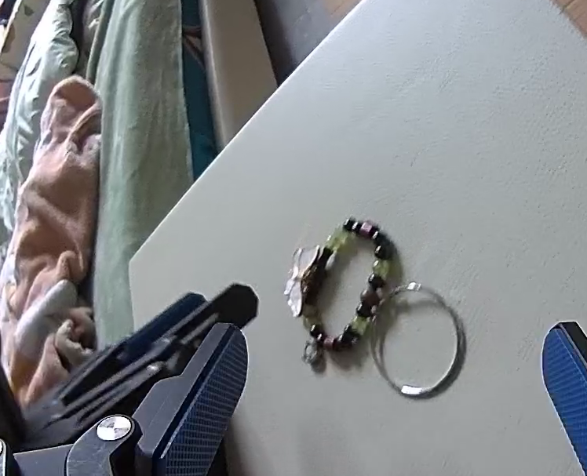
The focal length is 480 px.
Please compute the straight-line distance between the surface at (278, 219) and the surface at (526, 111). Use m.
0.170 m

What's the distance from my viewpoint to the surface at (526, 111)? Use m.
0.183 m

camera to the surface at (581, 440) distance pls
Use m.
0.081 m

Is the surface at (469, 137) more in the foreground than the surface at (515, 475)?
no

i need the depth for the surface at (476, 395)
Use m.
0.185 m

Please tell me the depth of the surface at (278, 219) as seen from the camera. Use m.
0.308 m

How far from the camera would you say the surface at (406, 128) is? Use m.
0.237 m

